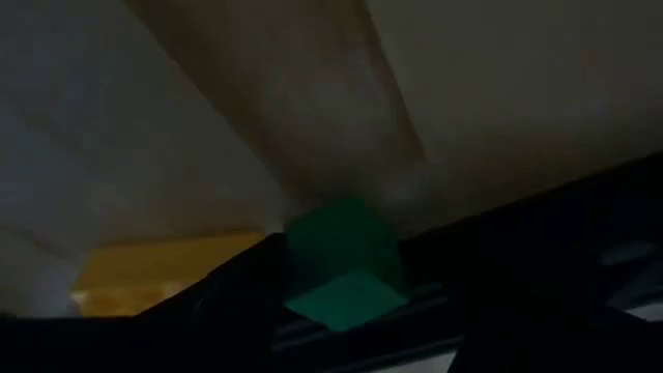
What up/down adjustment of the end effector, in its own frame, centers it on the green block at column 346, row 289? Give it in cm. down 0.9
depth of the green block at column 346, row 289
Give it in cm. 10.3
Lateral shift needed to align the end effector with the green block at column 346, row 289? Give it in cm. left 0.7
